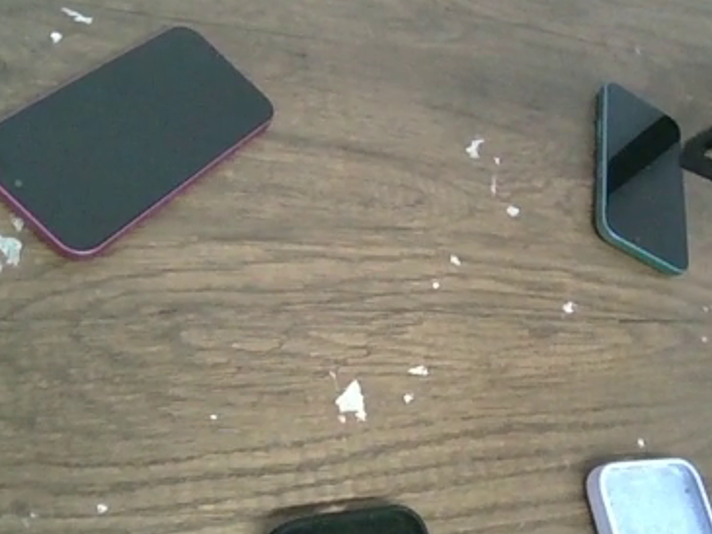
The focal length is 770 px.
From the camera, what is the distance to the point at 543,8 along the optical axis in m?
0.59

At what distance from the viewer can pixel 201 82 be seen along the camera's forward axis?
39.7 cm

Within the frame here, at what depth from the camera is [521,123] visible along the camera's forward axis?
1.670ft

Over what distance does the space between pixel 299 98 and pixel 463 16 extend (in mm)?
168

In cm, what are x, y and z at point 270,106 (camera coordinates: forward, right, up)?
(41.0, -4.5, 8.4)

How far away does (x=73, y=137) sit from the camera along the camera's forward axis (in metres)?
0.35

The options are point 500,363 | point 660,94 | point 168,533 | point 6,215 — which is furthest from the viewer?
point 660,94

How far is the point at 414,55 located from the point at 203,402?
0.28 meters

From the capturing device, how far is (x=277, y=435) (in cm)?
32.8

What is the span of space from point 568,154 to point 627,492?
228 millimetres

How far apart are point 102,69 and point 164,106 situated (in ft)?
0.11

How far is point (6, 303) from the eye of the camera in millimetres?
305

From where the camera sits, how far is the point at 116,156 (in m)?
0.35

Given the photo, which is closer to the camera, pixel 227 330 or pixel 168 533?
pixel 168 533

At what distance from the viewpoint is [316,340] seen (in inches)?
14.17

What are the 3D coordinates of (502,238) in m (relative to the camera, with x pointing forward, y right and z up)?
(0.449, 0.084, 0.016)

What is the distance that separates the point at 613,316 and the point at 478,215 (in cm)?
10.2

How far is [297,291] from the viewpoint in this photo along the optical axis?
1.212 feet

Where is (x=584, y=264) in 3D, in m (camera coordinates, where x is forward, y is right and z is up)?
(0.470, 0.138, 0.001)

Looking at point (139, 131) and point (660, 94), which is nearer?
point (139, 131)

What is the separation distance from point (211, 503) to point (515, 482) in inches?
6.08

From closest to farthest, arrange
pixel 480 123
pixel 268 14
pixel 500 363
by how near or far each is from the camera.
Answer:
pixel 500 363, pixel 268 14, pixel 480 123

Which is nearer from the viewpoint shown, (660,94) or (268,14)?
(268,14)
